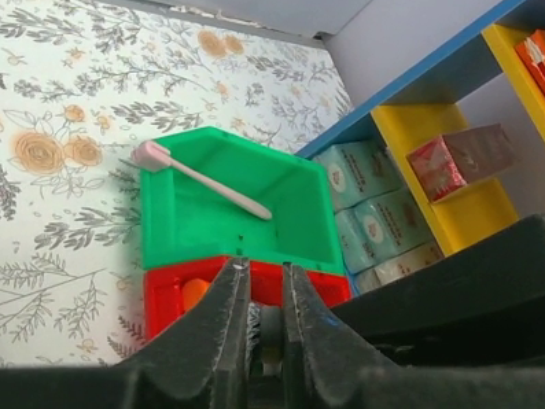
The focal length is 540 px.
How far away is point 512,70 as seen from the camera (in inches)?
18.25

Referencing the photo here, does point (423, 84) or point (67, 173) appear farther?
point (423, 84)

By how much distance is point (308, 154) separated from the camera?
0.62 meters

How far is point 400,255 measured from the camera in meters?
0.59

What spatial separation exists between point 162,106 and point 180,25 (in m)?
0.14

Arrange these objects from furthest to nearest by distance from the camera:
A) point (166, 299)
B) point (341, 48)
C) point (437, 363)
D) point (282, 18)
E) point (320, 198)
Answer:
point (341, 48) → point (282, 18) → point (320, 198) → point (166, 299) → point (437, 363)

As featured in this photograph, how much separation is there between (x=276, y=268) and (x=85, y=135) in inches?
8.10

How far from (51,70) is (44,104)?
40 mm

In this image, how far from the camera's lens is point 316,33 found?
86.8cm

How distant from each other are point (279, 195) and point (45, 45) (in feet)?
0.87

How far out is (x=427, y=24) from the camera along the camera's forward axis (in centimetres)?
77.6

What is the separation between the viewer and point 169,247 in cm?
42.5

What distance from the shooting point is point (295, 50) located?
30.84 inches

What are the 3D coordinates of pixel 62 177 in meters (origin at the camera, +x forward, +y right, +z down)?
(0.442, -0.173, -0.022)

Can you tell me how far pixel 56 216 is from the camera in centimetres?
42.4

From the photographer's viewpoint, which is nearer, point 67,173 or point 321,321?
point 321,321

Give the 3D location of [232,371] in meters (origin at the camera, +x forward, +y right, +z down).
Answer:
(0.082, -0.006, 0.026)

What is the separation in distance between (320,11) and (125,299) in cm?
56.5

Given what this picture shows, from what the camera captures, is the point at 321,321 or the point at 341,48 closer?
the point at 321,321

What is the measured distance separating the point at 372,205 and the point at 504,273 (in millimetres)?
474

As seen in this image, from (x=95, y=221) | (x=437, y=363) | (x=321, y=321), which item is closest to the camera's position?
(x=321, y=321)

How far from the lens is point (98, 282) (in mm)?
422

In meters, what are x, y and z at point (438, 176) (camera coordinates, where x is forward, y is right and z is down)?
(0.515, 0.159, -0.027)
